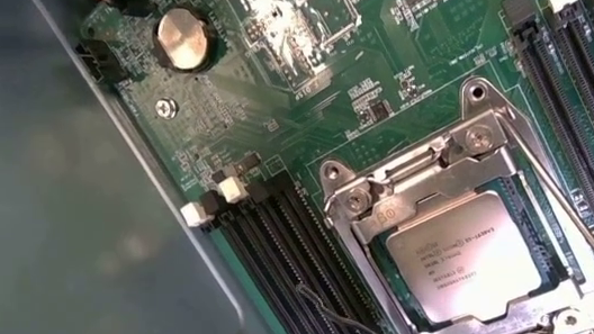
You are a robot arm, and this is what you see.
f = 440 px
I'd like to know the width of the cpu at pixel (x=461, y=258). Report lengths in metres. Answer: 0.043
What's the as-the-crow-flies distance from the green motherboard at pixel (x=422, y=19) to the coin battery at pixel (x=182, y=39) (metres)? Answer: 0.084
